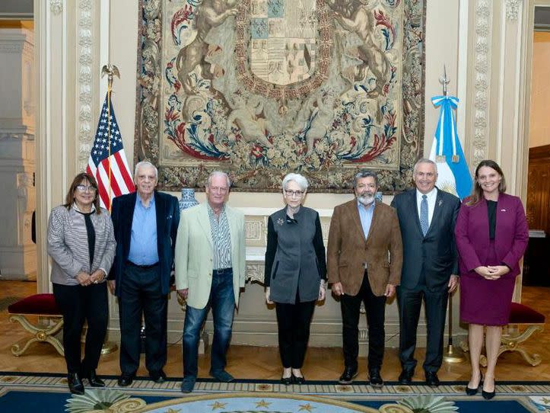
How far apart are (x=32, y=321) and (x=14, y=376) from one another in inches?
47.7

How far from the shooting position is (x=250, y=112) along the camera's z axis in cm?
463

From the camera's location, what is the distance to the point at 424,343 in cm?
472

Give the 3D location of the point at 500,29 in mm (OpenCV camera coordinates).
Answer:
(2179, -1711, 4603)

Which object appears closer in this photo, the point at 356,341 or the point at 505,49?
the point at 356,341

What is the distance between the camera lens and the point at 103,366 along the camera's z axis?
13.3 feet

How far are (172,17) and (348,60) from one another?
1739 mm

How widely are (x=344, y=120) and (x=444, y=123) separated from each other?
3.01 ft

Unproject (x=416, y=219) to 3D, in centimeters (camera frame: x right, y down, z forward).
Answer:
(106, 9, 356)

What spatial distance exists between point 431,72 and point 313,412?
3.28 metres

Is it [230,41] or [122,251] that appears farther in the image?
[230,41]

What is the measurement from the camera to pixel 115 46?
4.64 m

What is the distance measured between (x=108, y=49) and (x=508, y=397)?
454 cm

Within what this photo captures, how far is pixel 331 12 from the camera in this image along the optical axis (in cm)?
459

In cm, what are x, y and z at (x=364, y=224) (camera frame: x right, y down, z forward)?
(66, 13, 356)

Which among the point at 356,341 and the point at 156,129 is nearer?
the point at 356,341

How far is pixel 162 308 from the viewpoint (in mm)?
3640

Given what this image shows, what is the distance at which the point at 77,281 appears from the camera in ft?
11.0

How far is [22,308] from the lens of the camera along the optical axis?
13.9 feet

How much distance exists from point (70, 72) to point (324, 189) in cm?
271

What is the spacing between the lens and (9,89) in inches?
292
